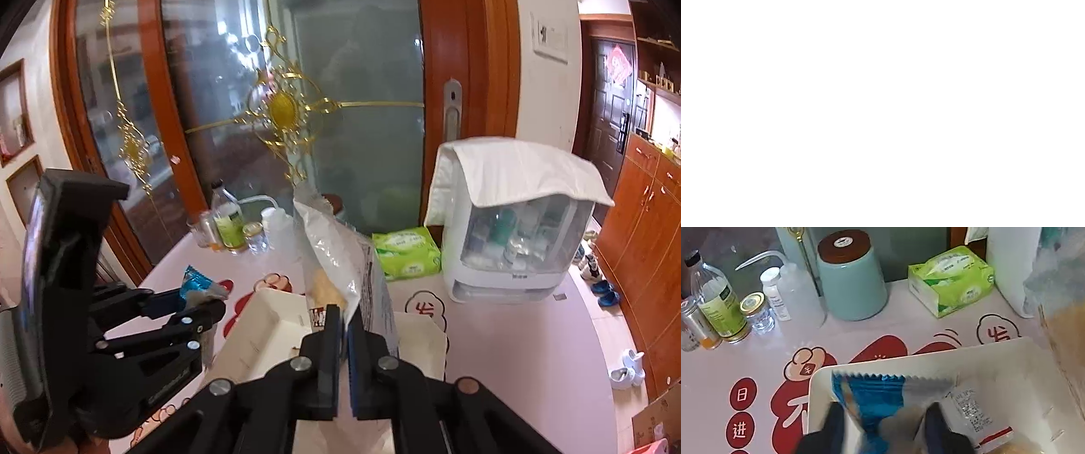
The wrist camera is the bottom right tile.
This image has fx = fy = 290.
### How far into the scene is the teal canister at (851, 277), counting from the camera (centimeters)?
I'd estimate 43 cm.

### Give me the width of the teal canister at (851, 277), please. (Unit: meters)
Somewhere near 0.10 m.

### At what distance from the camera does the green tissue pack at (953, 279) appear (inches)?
About 18 in.

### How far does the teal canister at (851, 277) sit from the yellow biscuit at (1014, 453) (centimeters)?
Roughly 34 cm.

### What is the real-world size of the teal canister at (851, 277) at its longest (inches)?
Around 6 in, longest side.

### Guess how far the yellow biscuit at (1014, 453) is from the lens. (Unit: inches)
About 12 in from the camera.

